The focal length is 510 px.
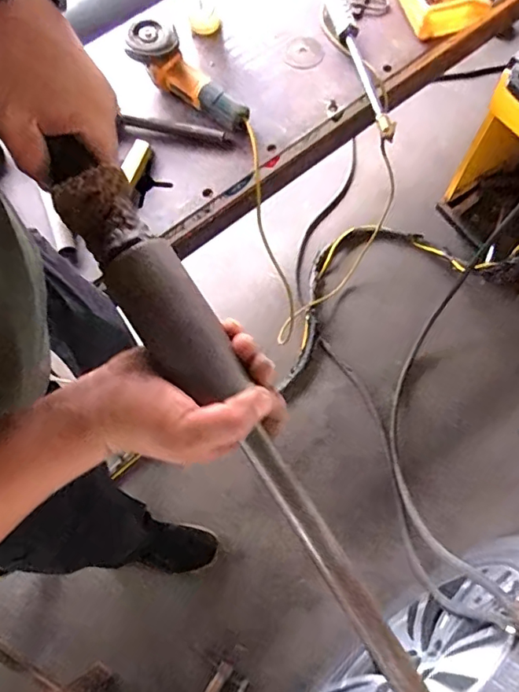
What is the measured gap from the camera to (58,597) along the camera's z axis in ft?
4.14

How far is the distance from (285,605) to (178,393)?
1.07 metres

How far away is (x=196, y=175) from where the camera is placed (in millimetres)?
1062

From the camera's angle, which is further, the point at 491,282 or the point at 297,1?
the point at 491,282

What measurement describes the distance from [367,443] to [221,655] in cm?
63.0

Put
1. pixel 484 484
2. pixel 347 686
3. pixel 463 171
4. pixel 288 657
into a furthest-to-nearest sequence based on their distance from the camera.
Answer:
pixel 463 171 → pixel 484 484 → pixel 288 657 → pixel 347 686

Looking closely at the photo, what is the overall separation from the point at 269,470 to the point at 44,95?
11.79 inches

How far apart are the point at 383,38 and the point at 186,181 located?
560mm

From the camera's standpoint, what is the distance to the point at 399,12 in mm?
1182

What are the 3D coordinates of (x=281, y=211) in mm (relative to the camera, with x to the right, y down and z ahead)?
(71, -443, 1701)

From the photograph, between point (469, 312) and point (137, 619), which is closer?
point (137, 619)

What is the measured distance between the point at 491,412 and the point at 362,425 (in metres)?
0.36

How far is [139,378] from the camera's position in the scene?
0.35m

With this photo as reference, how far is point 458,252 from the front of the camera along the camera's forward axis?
151.5 cm

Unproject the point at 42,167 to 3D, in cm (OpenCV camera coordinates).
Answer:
(-15.5, -12.7, 36.8)

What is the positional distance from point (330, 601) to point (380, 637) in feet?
3.12

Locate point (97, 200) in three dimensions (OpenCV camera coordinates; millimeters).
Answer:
(-112, -101, 357)

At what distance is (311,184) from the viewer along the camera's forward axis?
165.3 centimetres

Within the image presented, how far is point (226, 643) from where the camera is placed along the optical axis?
1.21 metres

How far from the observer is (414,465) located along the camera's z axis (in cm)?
144.9

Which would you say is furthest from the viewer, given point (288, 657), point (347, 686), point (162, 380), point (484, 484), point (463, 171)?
point (463, 171)

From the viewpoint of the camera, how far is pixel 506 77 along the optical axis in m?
1.03

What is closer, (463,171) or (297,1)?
(297,1)
